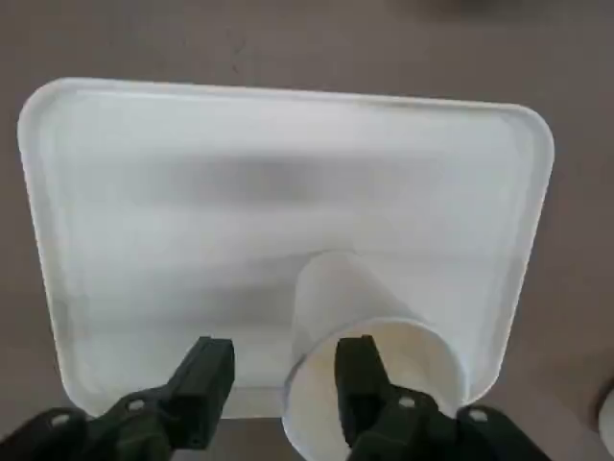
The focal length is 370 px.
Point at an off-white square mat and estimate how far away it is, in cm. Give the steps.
Pixel: (193, 192)
Opposite edges: (38, 243), (524, 271)
Size in the image = sqrt((524 - 38)^2 + (271 - 243)^2) = 487 px
True size ≈ 31.2 cm
Depth = focal length * true size / size in the image = 370 * 31.2 / 487 = 23.7 cm
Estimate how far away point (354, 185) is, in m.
0.226
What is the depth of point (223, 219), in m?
0.224
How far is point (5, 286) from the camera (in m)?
0.226
